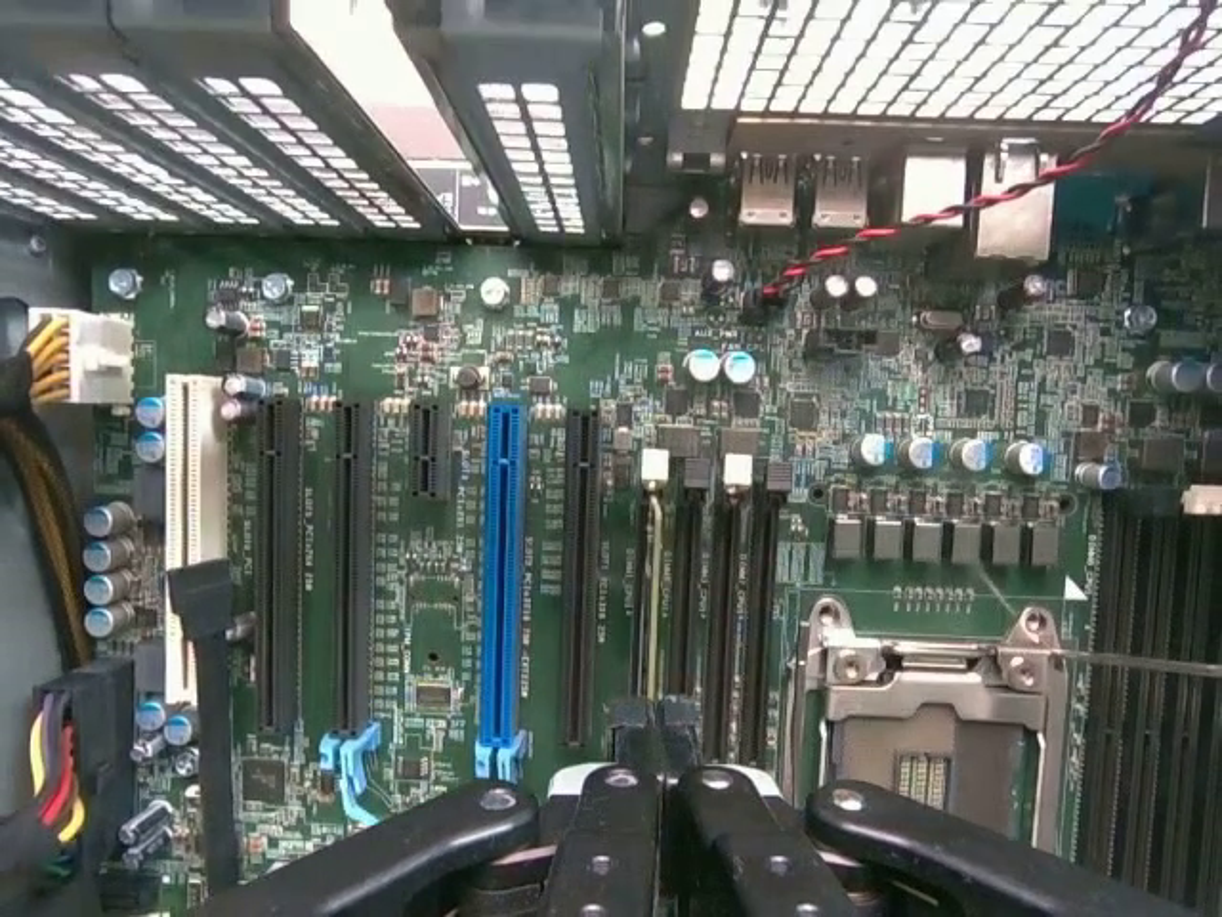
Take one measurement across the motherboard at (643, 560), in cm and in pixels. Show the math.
Physical size ≈ 27.2 cm
Edge pixels: (95, 577), (1103, 547)
Size in the image = √((1103 − 95)² + (577 − 547)²) = 1008 px
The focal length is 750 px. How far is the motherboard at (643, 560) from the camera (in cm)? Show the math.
Distance from the camera = focal length × physical size ÷ size in the image = 750 × 27.2 ÷ 1008 = 20.2 cm
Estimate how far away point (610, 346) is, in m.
0.201
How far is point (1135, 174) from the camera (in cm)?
18.1
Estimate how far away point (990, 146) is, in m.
0.167
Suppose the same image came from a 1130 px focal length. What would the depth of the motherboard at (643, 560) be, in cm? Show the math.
Distance from the camera = focal length × physical size ÷ size in the image = 1130 × 27.2 ÷ 1008 = 30.5 cm
